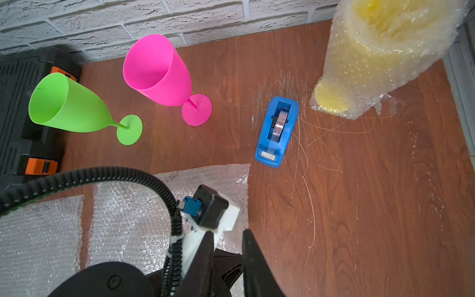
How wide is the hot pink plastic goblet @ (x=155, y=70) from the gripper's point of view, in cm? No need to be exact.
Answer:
7 centimetres
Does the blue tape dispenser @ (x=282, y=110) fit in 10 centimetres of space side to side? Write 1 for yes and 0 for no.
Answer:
1
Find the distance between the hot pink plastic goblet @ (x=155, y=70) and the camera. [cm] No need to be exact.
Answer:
28 centimetres
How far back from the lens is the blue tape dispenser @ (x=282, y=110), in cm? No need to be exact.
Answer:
31 centimetres
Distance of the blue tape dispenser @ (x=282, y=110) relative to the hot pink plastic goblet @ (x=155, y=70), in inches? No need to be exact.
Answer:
9 inches
